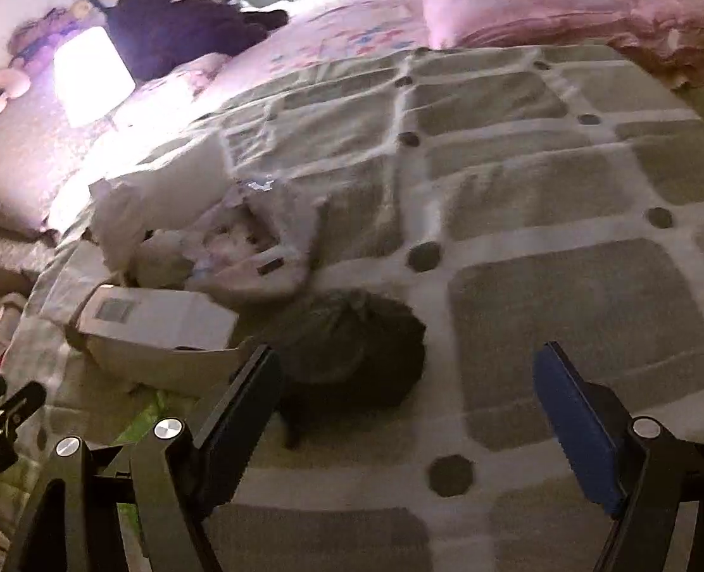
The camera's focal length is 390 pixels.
Is it the case that the surface at <652, 438> is closer to the camera than the surface at <486, 151>?
Yes
Depth comparison between the dark crumpled bag and the surface at <342, 120>: which is farther? If something is missing from the image, reply "null".
The surface at <342, 120>
Am I right that the surface at <134, 428> is closer to the camera than the surface at <330, 68>, or not?
Yes
